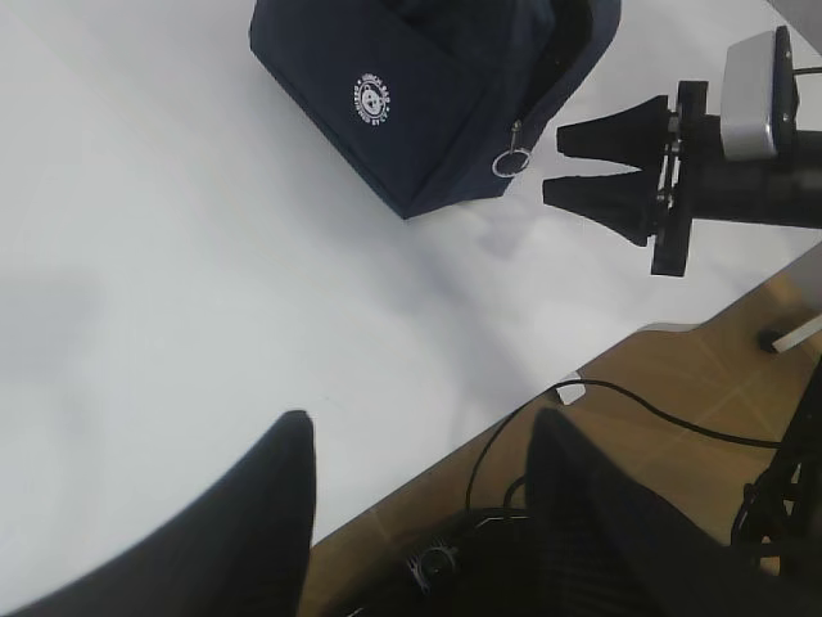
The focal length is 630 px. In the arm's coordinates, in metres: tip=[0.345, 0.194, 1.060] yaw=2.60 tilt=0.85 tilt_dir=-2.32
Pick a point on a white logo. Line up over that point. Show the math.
White logo: at (373, 97)
Going straight down, the gripper lands at: (302, 555)
Error right in the picture ~ 0.019 m
Error up in the picture ~ 0.285 m
Picture right, in the arm's axes = (cos(yaw), sin(yaw)) = (cos(2.60), sin(2.60)) = (-0.857, 0.516)
Picture up, in the arm's axes = (-sin(yaw), cos(yaw)) = (-0.516, -0.857)
Move = error right * picture right + error up * picture up = 0.019 * (-0.857, 0.516) + 0.285 * (-0.516, -0.857) = (-0.163, -0.234) m
Target = tip + move = (0.345, 0.194) + (-0.163, -0.234) = (0.182, -0.040) m
Length of the move = sqrt((-0.163)**2 + (-0.234)**2) = 0.285 m
Lined up already (within 0.02 m)? 0.285 >= 0.02, so no
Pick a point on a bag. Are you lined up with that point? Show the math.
Bag: at (434, 95)
Going straight down, the gripper lands at: (302, 555)
Error right in the picture ~ 0.053 m
Error up in the picture ~ 0.264 m
Picture right, in the arm's axes = (cos(yaw), sin(yaw)) = (cos(2.60), sin(2.60)) = (-0.857, 0.516)
Picture up, in the arm's axes = (-sin(yaw), cos(yaw)) = (-0.516, -0.857)
Move = error right * picture right + error up * picture up = 0.053 * (-0.857, 0.516) + 0.264 * (-0.516, -0.857) = (-0.182, -0.199) m
Target = tip + move = (0.345, 0.194) + (-0.182, -0.199) = (0.163, -0.005) m
Length of the move = sqrt((-0.182)**2 + (-0.199)**2) = 0.270 m
Lined up (within 0.02 m)? 0.270 >= 0.02, so no
